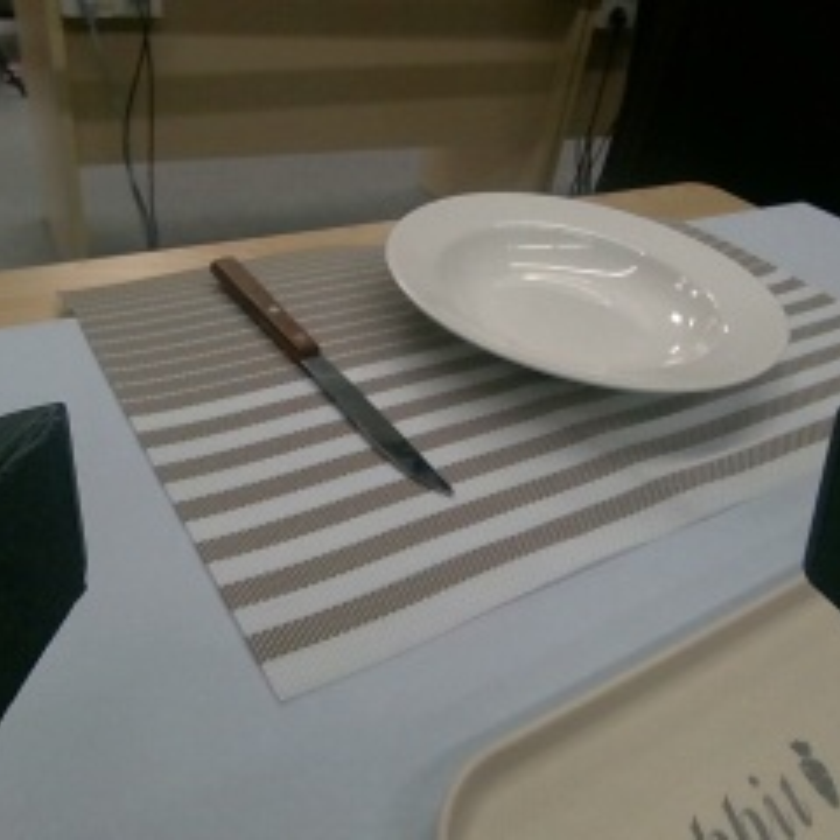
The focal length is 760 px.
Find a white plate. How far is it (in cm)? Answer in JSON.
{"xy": [561, 281], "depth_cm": 46.1}
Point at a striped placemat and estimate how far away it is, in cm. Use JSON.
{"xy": [355, 561], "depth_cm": 27.5}
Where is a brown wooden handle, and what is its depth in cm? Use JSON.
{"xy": [243, 288], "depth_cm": 40.7}
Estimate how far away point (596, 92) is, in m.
1.820
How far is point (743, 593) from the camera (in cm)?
28.5
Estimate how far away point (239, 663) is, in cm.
23.8
